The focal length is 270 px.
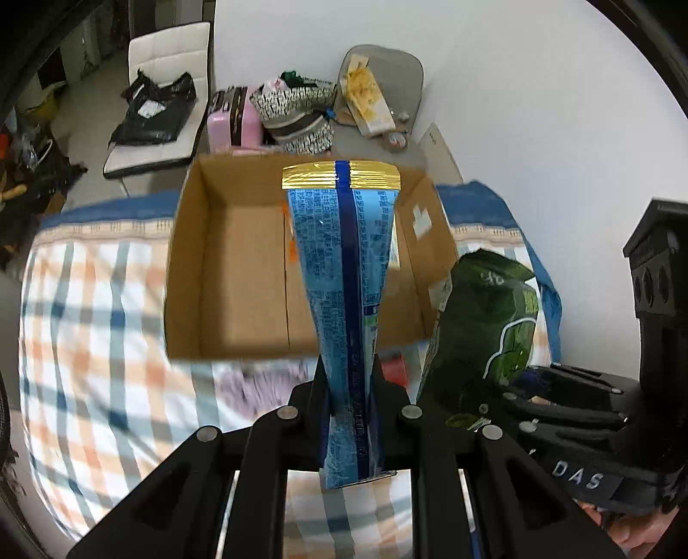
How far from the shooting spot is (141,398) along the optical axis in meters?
0.254

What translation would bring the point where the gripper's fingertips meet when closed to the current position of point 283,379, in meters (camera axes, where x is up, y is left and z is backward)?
(-0.073, 0.078, -0.176)

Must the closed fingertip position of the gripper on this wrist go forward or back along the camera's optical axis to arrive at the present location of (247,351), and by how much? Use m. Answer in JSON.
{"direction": "forward", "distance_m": 0.190}

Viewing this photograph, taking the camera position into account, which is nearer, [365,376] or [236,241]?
[365,376]

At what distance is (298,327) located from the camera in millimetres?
350

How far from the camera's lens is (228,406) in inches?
11.45

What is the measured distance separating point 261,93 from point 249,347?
984mm

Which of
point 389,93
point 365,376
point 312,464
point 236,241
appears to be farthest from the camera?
point 389,93

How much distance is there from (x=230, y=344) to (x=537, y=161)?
82.8 cm

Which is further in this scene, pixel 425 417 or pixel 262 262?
pixel 262 262

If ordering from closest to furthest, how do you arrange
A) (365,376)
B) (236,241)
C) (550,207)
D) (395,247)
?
(365,376) → (236,241) → (395,247) → (550,207)

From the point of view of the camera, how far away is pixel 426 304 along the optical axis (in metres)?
0.389

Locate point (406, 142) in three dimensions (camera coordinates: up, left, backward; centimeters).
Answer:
(63.2, -25.1, -97.3)

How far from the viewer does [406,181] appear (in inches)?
15.21

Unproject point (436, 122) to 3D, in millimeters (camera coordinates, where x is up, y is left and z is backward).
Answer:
(751, -397, -952)

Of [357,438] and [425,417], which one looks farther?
[357,438]

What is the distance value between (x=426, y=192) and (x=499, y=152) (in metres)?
0.549

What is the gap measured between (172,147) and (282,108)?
450mm

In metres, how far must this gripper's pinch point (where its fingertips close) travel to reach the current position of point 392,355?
0.255

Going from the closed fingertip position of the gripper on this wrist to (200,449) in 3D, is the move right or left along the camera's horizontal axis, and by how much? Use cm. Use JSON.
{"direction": "left", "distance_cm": 4.1}

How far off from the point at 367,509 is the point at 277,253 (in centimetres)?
40.9

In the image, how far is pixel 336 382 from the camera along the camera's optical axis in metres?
0.092

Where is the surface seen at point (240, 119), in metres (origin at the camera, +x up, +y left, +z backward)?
(0.666, 0.412, -0.801)

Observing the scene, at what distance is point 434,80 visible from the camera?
0.895 m

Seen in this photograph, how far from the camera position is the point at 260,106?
29.33 inches

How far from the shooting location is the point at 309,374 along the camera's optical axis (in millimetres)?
334

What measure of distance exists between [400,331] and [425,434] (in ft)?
1.070
